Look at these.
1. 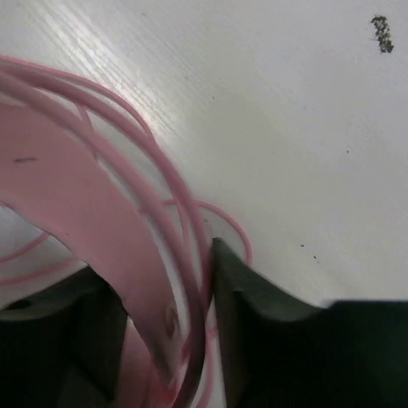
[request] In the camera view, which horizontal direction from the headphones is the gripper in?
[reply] Right.
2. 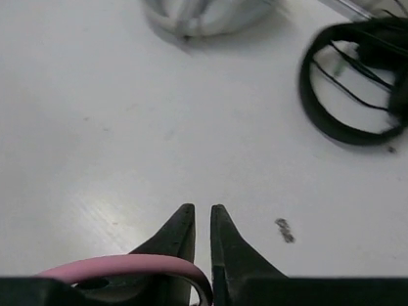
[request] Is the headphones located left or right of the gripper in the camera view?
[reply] Right.
